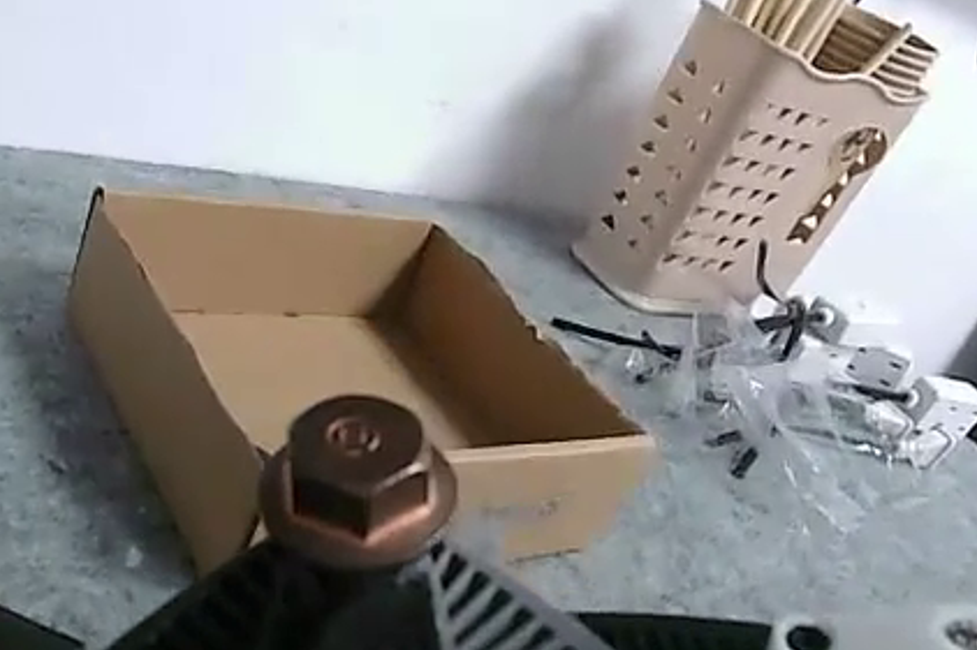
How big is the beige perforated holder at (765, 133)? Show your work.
Real size ≈ 15.2 cm
Opposite edges: (673, 310), (807, 62)
Size in the image = √((807 - 673)² + (310 - 62)²) = 282 px
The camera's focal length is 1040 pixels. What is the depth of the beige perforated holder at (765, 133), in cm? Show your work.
Distance from the camera = focal length × real size / size in the image = 1040 × 15.2 / 282 = 56.1 cm
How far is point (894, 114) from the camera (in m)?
0.588
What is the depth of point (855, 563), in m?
0.448
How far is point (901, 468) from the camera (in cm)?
54.9
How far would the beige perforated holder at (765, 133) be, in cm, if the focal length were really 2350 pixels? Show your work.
Distance from the camera = focal length × real size / size in the image = 2350 × 15.2 / 282 = 126.7 cm
